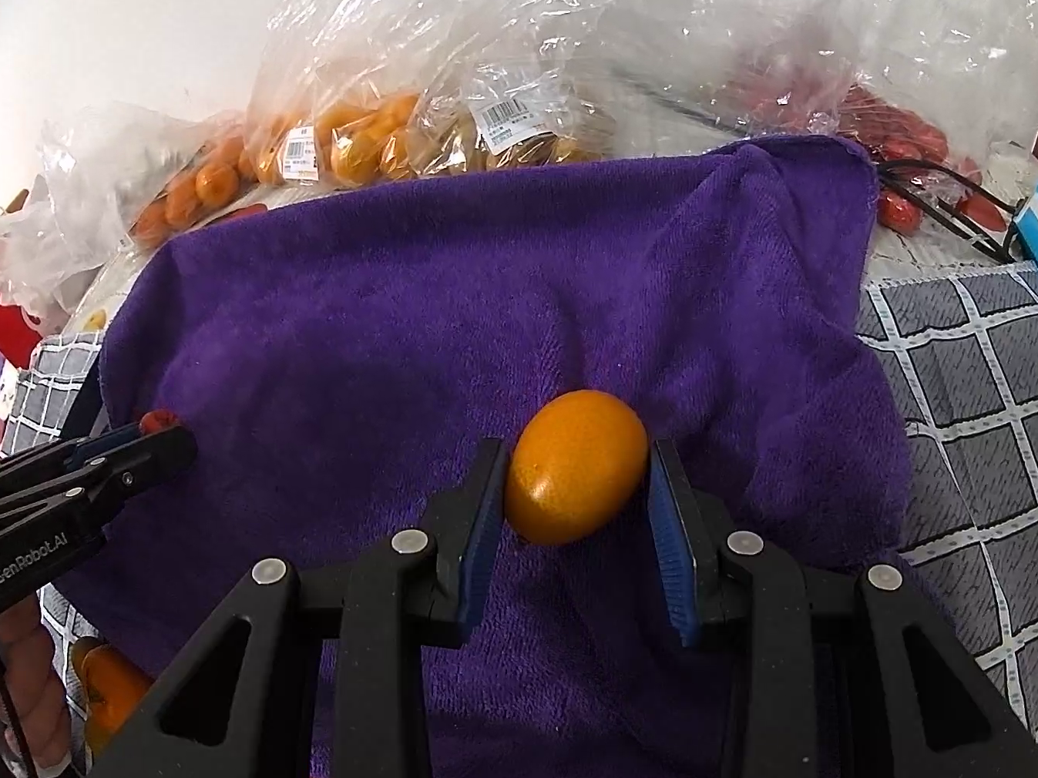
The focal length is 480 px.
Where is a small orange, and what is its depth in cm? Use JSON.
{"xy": [579, 460], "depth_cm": 10.4}
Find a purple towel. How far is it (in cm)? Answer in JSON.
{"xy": [339, 348], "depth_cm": 17.7}
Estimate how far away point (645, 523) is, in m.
0.116
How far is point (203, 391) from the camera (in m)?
0.171
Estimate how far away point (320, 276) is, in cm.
20.7
